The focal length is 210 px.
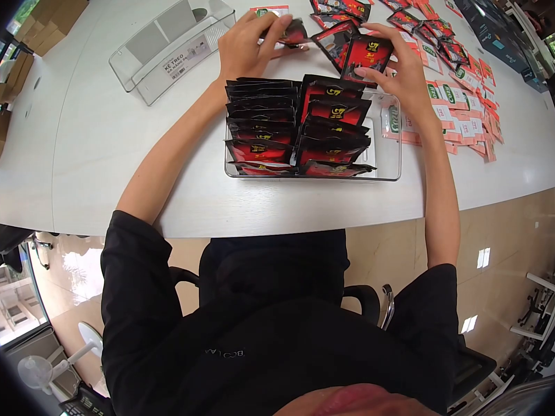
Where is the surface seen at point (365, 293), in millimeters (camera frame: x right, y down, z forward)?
(229, 232, 500)

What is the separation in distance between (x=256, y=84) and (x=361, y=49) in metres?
0.17

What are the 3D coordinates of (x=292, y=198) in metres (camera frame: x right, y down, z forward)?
(0.021, -0.013, 0.292)

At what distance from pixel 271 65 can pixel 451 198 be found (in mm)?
359

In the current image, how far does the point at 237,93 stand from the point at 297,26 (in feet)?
0.42

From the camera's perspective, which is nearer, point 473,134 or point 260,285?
point 473,134

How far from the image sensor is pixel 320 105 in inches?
7.98

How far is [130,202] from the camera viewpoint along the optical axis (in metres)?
0.23

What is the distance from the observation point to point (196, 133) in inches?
10.14

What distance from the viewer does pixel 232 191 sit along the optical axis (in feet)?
0.96

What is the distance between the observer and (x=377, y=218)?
29.8cm

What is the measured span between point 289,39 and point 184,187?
0.847ft

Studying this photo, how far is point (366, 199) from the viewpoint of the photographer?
11.66 inches

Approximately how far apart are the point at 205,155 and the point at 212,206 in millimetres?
73

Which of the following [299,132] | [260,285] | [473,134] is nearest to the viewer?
[299,132]

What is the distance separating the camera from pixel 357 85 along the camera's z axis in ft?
0.62

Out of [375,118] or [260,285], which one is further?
[260,285]

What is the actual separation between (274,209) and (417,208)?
235mm

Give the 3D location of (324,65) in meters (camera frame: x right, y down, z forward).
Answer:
(0.074, -0.231, 0.285)

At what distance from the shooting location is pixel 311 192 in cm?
29.2

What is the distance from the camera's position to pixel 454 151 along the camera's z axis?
0.29 meters

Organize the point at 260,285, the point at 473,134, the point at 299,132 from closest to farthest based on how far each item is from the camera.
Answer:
the point at 299,132 → the point at 473,134 → the point at 260,285
